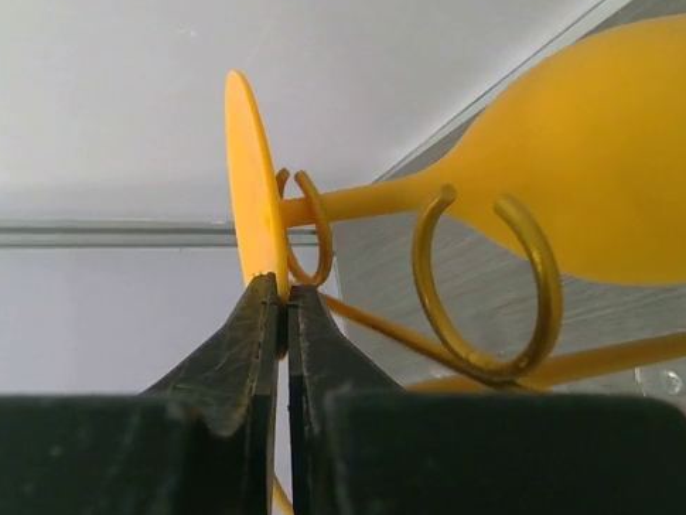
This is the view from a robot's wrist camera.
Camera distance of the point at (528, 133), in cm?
Maybe 17.9 cm.
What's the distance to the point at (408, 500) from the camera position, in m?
Close to 0.032 m.
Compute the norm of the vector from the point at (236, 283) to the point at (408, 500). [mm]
Around 853 mm, point to point.
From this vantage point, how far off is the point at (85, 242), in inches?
The point at (85, 242) sits about 30.3 in away.
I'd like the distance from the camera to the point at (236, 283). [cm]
87.0 cm.
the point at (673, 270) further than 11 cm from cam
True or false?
true
